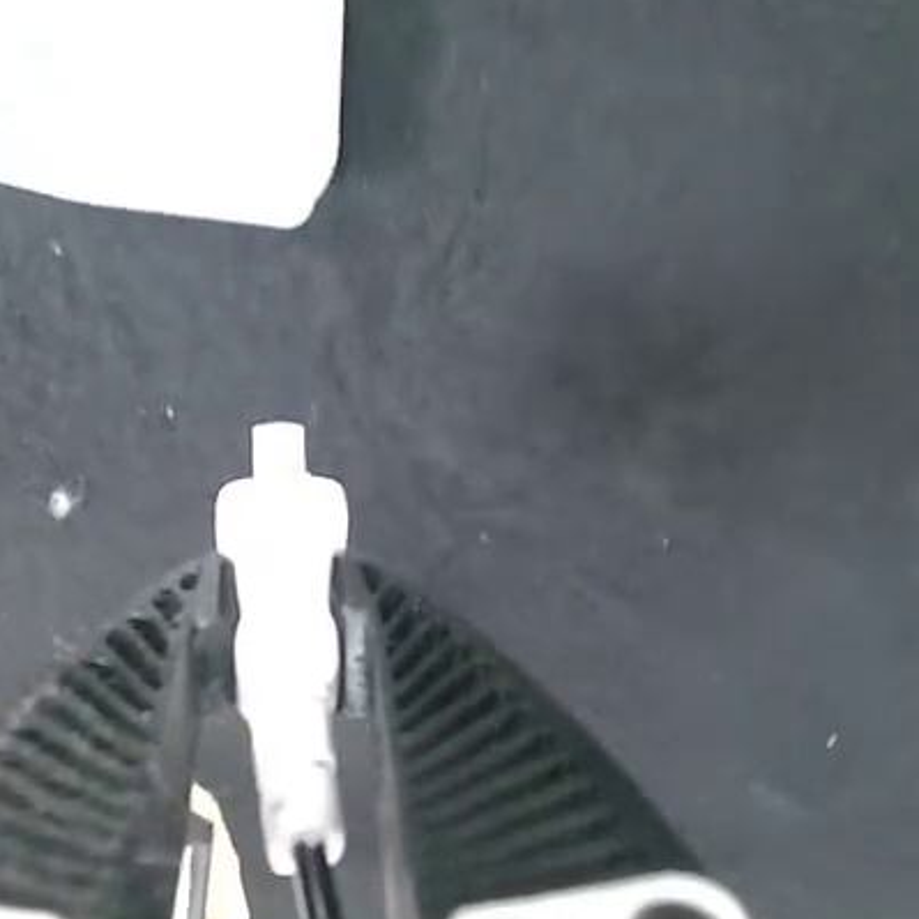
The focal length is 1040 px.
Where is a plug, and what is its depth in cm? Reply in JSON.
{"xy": [282, 521], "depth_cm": 13.1}
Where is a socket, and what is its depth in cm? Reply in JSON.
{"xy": [137, 74], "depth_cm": 13.3}
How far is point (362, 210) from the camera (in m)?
0.16
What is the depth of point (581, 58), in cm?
14.0
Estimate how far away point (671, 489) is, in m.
0.18
